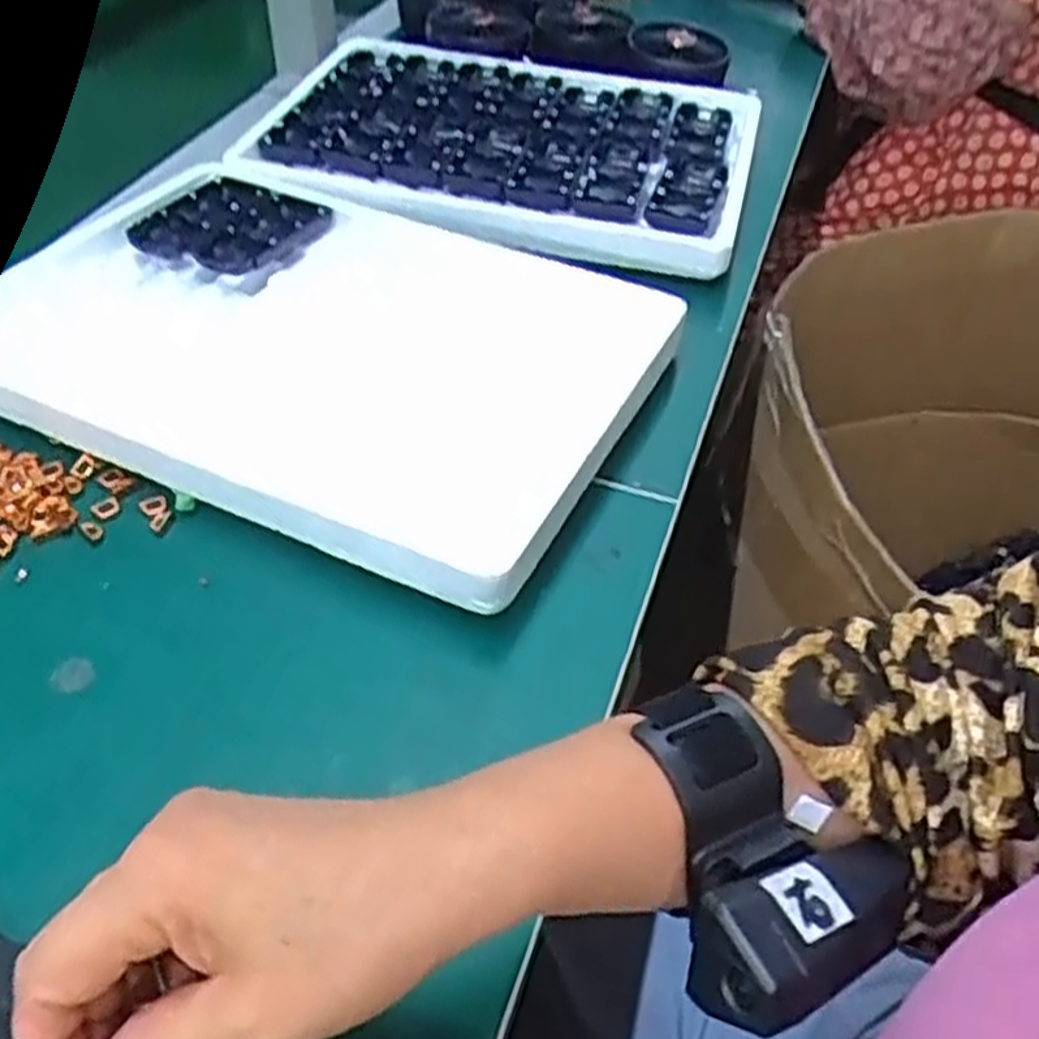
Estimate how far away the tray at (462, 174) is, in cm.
70.5
